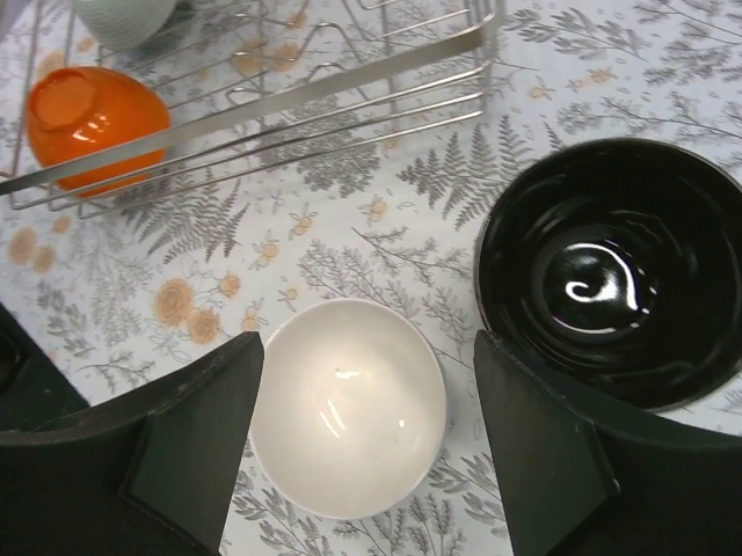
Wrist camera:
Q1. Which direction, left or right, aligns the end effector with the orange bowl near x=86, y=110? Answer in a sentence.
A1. The lateral correction needed for the orange bowl near x=86, y=110 is to the left.

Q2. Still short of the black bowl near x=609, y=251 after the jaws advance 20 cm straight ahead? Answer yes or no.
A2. No

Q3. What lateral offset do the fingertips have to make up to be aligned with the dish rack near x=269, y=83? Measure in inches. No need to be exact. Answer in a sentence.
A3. The left/right displacement of the dish rack near x=269, y=83 relative to the tool tip is 4 in to the left.

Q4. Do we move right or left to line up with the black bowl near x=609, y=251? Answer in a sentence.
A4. To line up with the black bowl near x=609, y=251, the gripper must shift right.

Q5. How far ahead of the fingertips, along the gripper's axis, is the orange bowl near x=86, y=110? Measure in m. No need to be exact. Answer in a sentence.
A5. The fingertips would draw level with the orange bowl near x=86, y=110 after a forward move of 0.24 m.

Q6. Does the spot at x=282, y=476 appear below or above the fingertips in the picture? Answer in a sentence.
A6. The spot at x=282, y=476 appears below the fingertips in the picture.

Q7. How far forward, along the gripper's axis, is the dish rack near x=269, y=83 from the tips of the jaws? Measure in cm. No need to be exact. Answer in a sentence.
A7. Measured along the approach axis, the fingertips are short of the dish rack near x=269, y=83 by 32 cm.

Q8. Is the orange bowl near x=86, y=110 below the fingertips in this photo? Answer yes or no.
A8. No.

